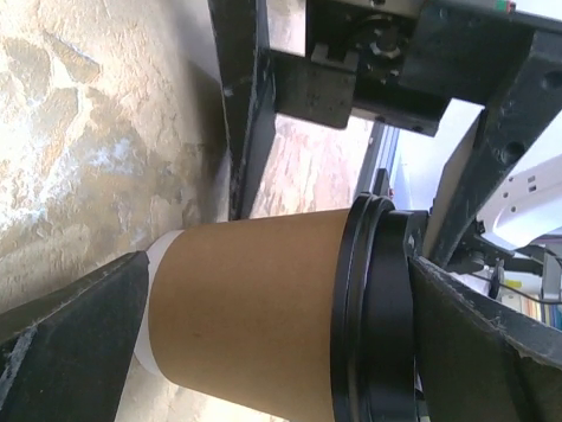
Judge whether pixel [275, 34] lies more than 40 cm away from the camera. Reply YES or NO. NO.
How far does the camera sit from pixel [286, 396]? Maybe 14.4 cm.
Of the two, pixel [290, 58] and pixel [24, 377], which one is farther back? Pixel [290, 58] is deeper.
